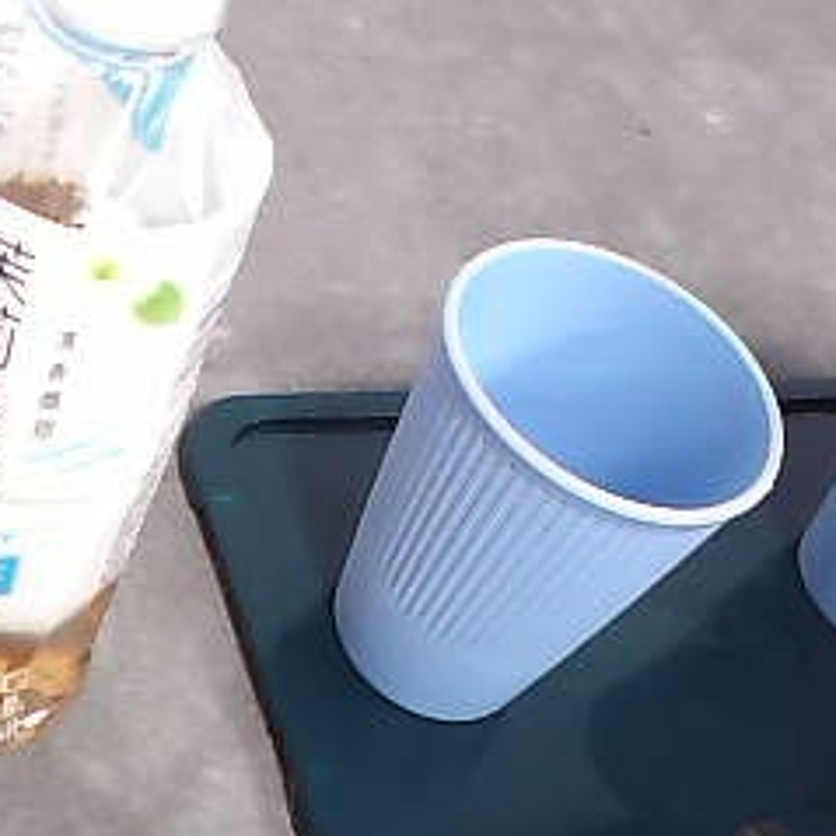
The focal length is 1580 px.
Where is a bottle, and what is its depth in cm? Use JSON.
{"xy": [78, 152], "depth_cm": 24.3}
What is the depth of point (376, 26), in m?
0.602
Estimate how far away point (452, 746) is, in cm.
40.8
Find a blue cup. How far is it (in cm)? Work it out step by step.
Location: (585, 424)
Edge pixels: (337, 605), (704, 308)
Apparent size = sqrt((704 - 337)^2 + (605 - 308)^2) = 472 px
Real size ≈ 11.7 cm
Depth = focal length * real size / apparent size = 1580 * 11.7 / 472 = 39.2 cm
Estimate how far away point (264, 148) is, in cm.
26.5
